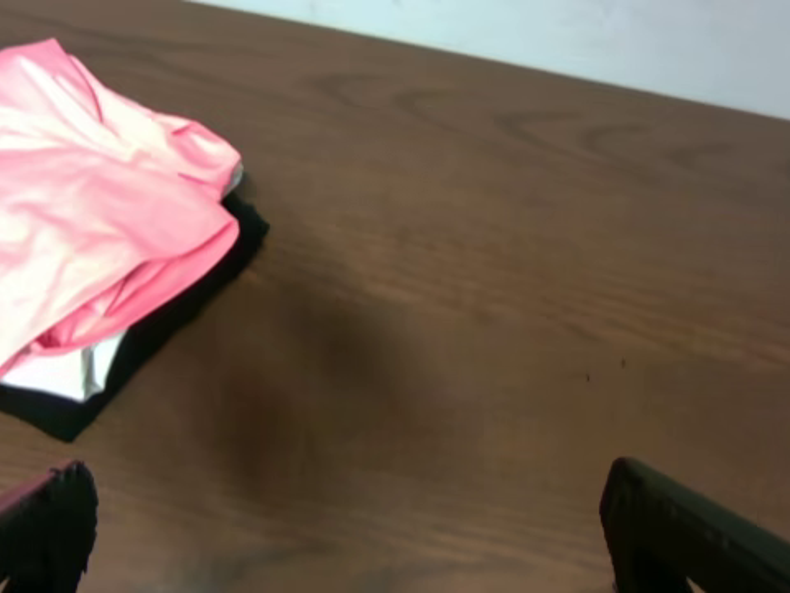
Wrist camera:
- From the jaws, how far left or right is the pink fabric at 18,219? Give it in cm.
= left: 18.0
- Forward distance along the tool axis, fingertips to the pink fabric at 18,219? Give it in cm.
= 21.5
